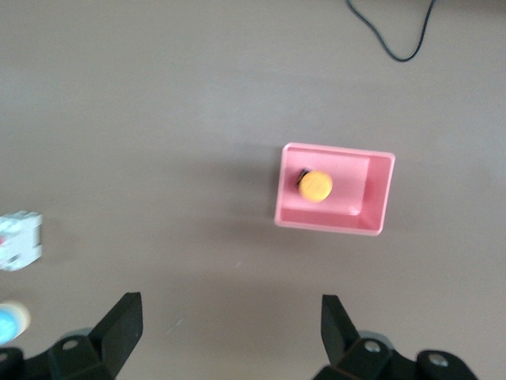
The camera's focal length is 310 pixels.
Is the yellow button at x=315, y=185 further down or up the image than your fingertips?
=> up
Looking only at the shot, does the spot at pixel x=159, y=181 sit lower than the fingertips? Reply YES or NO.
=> NO
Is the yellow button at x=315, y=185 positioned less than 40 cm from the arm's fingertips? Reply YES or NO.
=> YES
